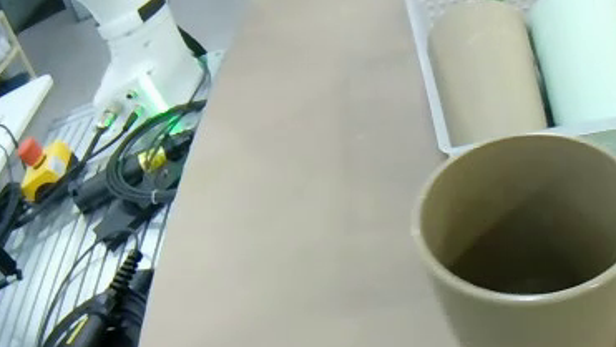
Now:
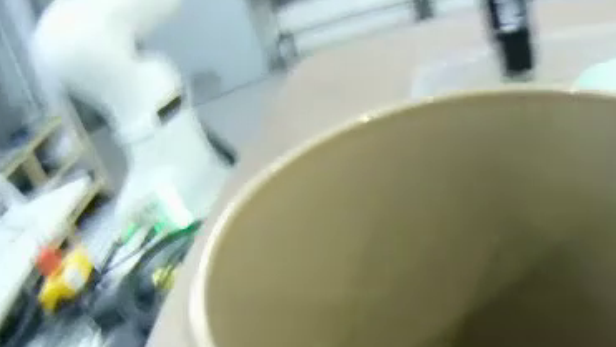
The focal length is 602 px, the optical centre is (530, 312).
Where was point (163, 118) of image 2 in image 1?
[143, 18]
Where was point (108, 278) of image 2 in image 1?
[93, 163]
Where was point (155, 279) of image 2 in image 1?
[141, 161]
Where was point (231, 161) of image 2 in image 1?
[200, 51]
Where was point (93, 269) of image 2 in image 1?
[73, 157]
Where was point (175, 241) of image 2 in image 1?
[155, 125]
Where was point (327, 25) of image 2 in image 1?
out of view
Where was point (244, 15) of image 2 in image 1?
out of view
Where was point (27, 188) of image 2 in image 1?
out of view
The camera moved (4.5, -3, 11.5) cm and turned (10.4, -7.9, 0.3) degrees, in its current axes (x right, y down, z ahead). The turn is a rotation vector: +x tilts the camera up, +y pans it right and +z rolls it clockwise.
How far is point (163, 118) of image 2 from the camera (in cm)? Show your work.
In image 1: (143, 18)
Lens distortion: too large to triangulate
Estimated depth ~ 67.3 cm
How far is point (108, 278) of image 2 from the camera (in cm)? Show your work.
In image 1: (93, 163)
Lens distortion: too large to triangulate
Estimated depth ~ 69.1 cm
